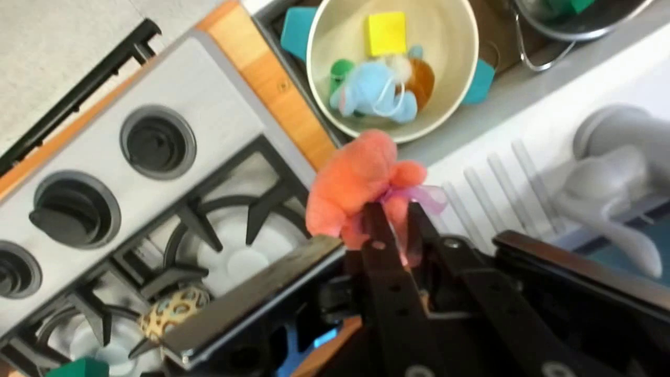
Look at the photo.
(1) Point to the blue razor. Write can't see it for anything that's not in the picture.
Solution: can't see it
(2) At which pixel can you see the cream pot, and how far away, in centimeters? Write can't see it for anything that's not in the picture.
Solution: (445,31), 30.5 cm
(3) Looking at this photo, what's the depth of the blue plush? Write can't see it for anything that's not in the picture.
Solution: ~26.6 cm
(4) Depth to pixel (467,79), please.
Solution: ~28.3 cm
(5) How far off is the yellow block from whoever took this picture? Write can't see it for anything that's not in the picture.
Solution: ~29.7 cm
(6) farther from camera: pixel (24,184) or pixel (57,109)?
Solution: Pixel (57,109)
